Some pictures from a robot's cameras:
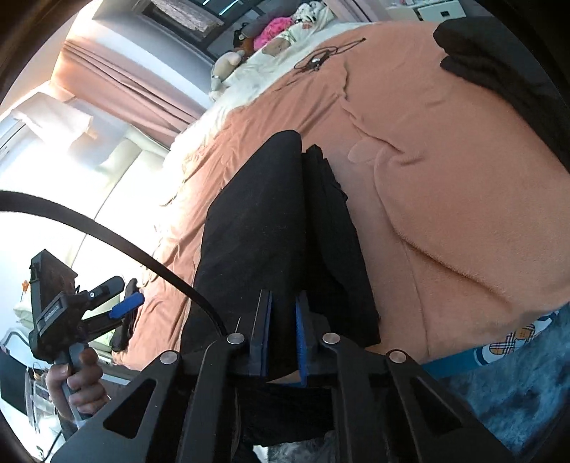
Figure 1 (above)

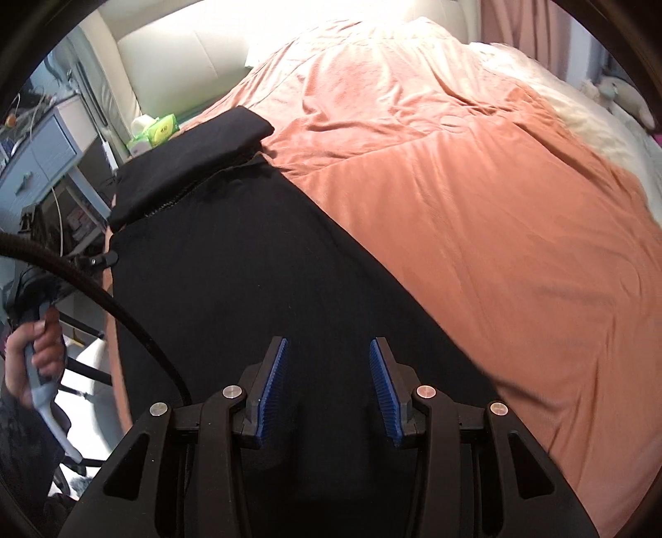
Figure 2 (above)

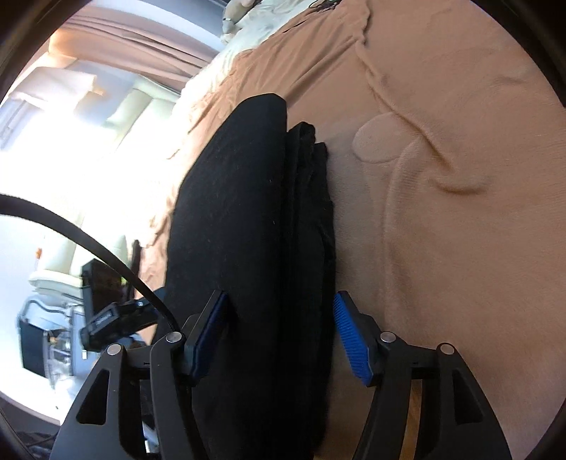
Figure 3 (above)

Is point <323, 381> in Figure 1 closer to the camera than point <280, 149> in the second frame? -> Yes.
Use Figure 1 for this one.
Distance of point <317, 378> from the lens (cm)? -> 6.6
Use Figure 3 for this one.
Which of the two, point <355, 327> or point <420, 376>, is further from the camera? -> point <355, 327>
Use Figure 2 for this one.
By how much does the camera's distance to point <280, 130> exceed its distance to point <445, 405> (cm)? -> 31.9
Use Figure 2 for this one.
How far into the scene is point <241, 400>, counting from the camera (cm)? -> 7.4
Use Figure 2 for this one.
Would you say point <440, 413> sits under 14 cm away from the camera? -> Yes.
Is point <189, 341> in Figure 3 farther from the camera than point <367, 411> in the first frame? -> Yes.
